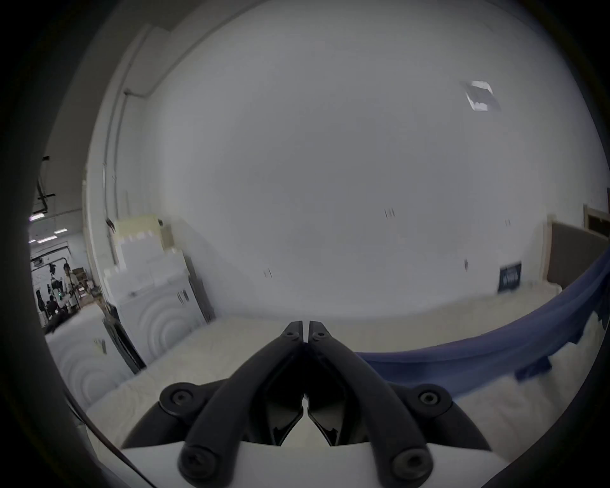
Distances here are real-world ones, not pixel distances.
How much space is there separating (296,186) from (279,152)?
0.188m

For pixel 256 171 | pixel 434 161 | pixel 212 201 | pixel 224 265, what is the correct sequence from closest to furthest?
pixel 434 161, pixel 256 171, pixel 212 201, pixel 224 265

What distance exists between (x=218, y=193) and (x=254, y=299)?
652mm

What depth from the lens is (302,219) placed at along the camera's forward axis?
2.610 feet

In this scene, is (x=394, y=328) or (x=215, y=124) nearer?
(x=394, y=328)

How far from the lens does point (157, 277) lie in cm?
85.9

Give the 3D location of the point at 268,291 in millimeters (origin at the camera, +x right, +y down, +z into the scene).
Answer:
(-202, 259, 953)

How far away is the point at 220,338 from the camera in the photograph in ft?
2.624

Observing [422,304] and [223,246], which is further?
[223,246]

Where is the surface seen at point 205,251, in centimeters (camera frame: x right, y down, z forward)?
(-66.3, 4.7, 107.3)

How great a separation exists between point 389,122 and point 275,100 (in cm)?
54.6

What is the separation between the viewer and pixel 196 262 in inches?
44.64

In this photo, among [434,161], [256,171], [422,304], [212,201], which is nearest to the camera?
[434,161]

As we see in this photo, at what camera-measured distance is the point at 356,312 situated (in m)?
0.798

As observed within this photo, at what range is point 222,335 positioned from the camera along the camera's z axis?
2.695ft

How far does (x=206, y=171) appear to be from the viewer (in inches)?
36.54

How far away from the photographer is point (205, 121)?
858mm

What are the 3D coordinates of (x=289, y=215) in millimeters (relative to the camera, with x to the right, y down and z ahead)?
(-72, -134, 811)

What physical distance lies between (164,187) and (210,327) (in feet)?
3.727

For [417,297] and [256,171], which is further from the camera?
[256,171]

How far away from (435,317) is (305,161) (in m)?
0.866

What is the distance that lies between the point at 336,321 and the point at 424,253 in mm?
508

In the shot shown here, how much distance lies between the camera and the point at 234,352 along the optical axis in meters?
0.671
